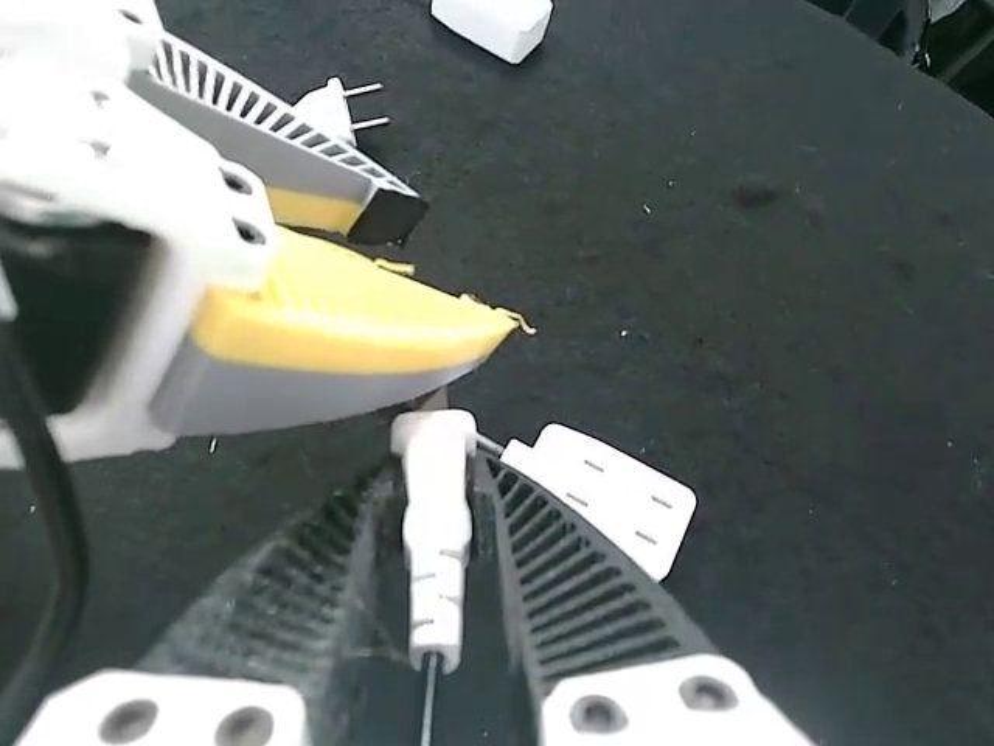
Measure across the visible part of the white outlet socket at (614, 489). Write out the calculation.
Real size ≈ 5.0 cm
Endpoints: (540, 432), (681, 541)
Size in pixels = √((681 − 540)² + (541 − 432)²) = 178 px
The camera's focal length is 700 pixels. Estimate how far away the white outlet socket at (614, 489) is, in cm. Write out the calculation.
Distance from the camera = focal length × real size / size in pixels = 700 × 5.0 / 178 = 19.7 cm
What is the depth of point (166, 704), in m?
0.069
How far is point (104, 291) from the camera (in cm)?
7.8
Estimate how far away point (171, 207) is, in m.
0.077
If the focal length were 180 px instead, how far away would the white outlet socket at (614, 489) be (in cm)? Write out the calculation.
Distance from the camera = focal length × real size / size in pixels = 180 × 5.0 / 178 = 5.1 cm
